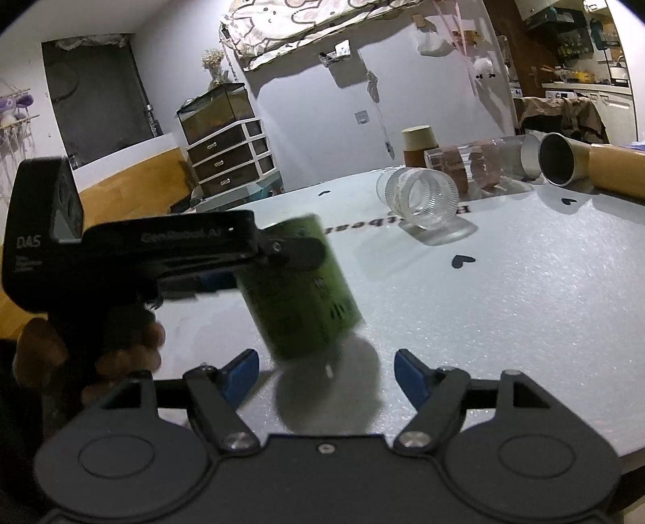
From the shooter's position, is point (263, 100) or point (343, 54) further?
point (263, 100)

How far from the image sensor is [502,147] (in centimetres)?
36.8

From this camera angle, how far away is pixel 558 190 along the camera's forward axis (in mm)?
336

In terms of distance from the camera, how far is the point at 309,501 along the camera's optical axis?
0.040 metres

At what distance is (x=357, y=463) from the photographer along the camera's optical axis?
0.163 ft

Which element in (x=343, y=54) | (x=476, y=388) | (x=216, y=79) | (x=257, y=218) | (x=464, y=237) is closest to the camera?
(x=476, y=388)

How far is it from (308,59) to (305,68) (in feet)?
0.155

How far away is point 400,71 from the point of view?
39.59 inches

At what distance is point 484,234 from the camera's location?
0.303m

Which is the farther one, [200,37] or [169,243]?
[200,37]

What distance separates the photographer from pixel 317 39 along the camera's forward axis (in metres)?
0.966

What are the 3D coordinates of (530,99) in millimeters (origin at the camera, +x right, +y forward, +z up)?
(829, 860, 745)

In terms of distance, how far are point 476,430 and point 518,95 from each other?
3.627 meters

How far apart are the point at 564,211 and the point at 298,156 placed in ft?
4.131

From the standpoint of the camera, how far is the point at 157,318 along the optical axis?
1.278 ft

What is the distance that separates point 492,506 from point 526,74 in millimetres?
3657

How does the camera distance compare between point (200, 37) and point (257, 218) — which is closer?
point (257, 218)

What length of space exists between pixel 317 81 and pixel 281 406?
133.4cm

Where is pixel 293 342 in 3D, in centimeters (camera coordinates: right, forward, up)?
(-2.2, 17.9, -3.8)

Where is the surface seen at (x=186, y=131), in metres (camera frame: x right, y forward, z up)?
(-0.687, 1.194, 0.714)

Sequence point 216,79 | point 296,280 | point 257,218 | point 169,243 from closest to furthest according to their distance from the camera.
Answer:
point 169,243 → point 296,280 → point 257,218 → point 216,79

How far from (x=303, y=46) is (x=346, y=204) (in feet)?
3.274

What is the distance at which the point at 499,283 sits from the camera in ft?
0.754
